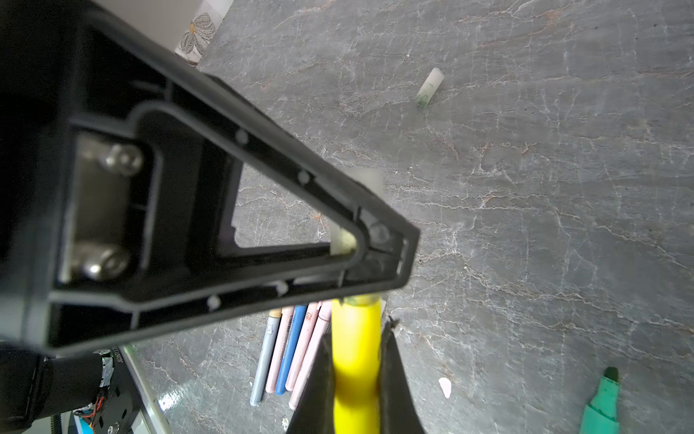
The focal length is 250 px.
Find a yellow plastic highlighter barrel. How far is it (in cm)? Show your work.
Position in the image: (358, 312)
Endpoints: (333, 364), (379, 364)
Span in the image = 379 − 333 = 46 px
Real span ≈ 1.4 cm
Distance from the camera = focal length × real span ÷ span in the image = 250 × 1.4 ÷ 46 = 7.6 cm
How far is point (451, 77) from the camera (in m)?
0.265
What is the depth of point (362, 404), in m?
0.073
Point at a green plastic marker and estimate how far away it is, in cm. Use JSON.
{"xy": [603, 400], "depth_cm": 14.6}
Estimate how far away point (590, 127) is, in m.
0.198
